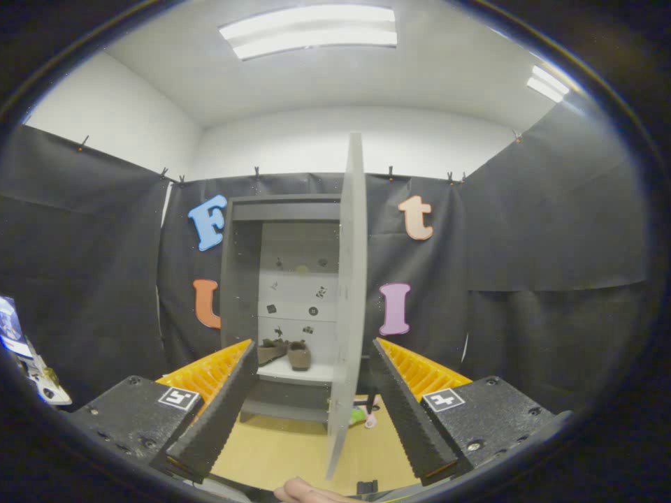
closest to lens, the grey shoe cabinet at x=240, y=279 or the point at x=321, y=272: grey shoe cabinet at x=240, y=279
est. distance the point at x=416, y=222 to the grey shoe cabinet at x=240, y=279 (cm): 93.2
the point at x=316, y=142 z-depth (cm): 179.9
